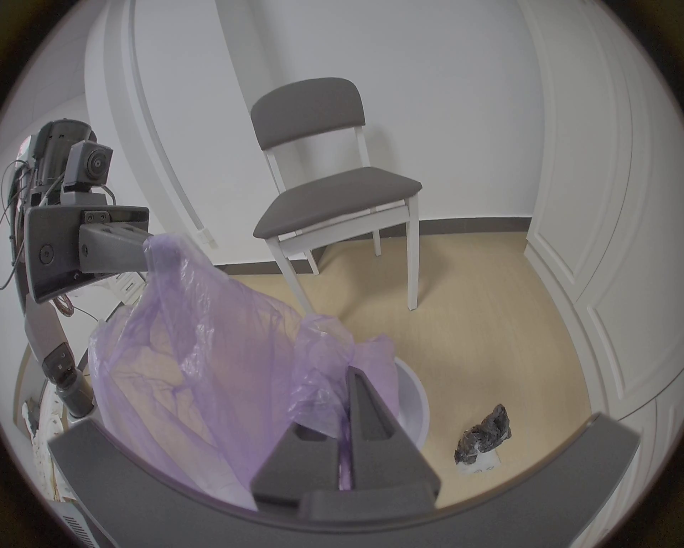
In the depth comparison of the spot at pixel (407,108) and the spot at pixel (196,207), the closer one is the spot at pixel (407,108).
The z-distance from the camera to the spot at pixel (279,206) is 46.5 centimeters.
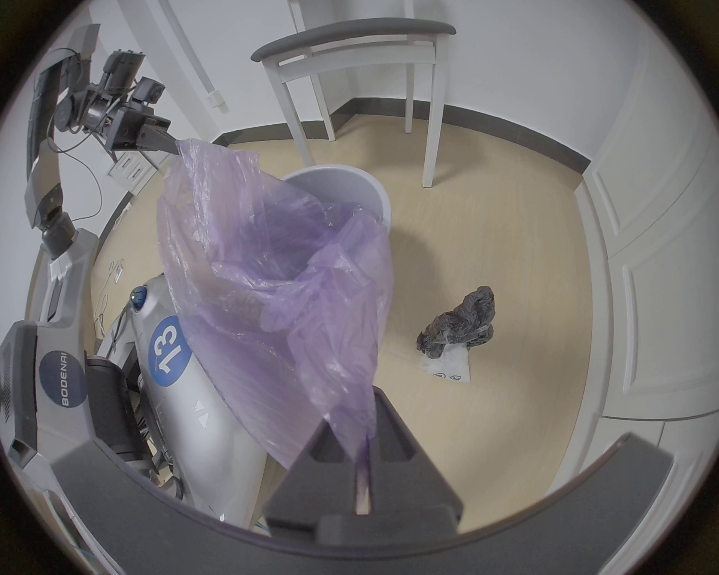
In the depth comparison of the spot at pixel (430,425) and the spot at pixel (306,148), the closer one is the spot at pixel (430,425).
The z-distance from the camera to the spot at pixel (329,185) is 30.2 centimeters.
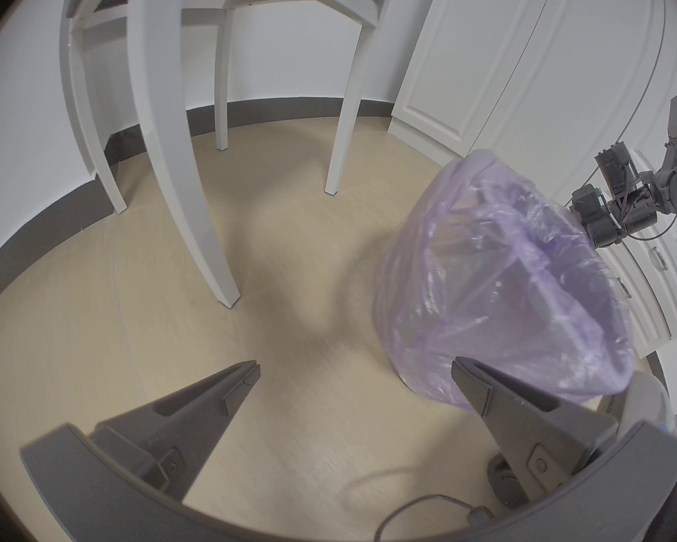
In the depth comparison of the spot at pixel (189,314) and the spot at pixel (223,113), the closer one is the spot at pixel (189,314).
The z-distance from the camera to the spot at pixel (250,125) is 64.1 centimeters.
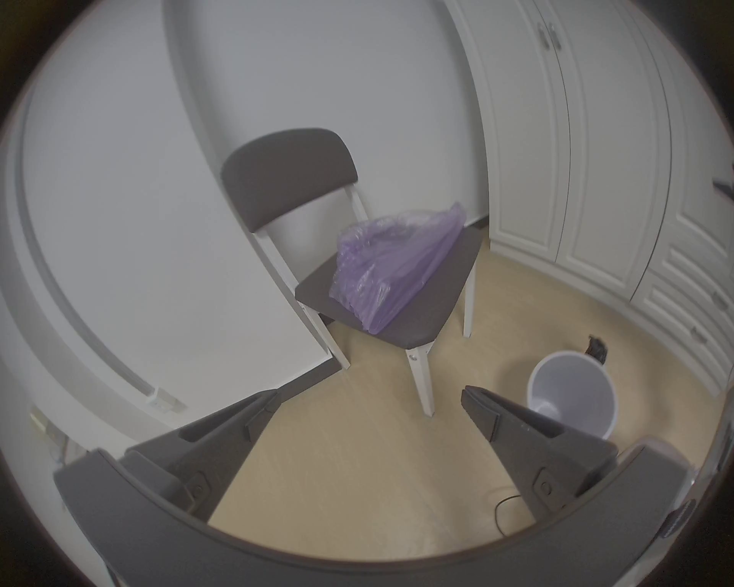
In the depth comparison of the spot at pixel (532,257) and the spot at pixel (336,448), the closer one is the spot at pixel (336,448).
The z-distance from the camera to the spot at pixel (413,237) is 39.5 centimeters.
